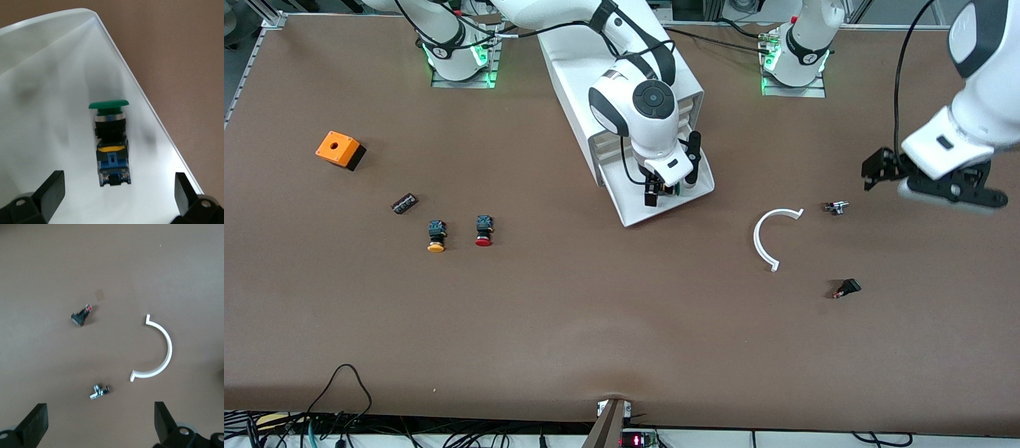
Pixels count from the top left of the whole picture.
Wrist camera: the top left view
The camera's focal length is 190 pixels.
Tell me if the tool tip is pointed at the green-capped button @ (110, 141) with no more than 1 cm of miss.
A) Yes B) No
B
